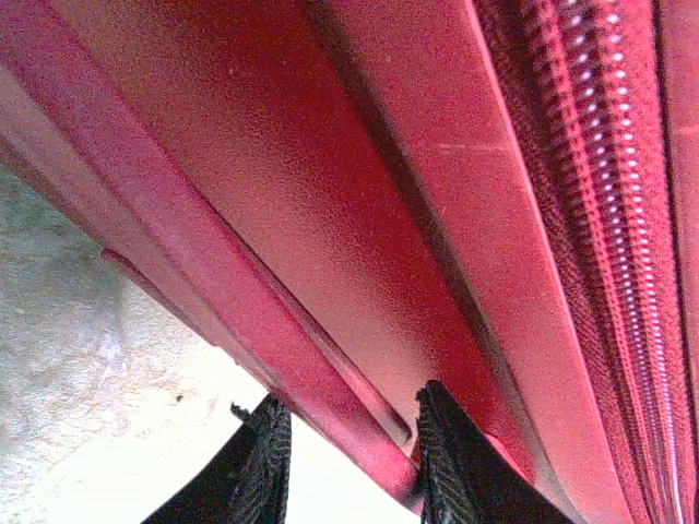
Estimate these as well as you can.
[request] From the camera's viewpoint, is pixel (430,445) closer in than pixel (79,491)? (yes/no)
[reply] Yes.
[request] What's the distance to pixel (139,407) from the camera position? No need to be exact.
[reply] I'd say 0.12 m.
[request] How far away from the viewer does pixel (92,266) sit? No need to be exact.
[reply] Close to 0.12 m.
[request] What's the camera's distance to pixel (135,400)? No need to be exact.
[reply] Around 0.12 m.
[request] I'd like the distance from the camera to pixel (28,416). No need to be exact.
[reply] Approximately 0.10 m.
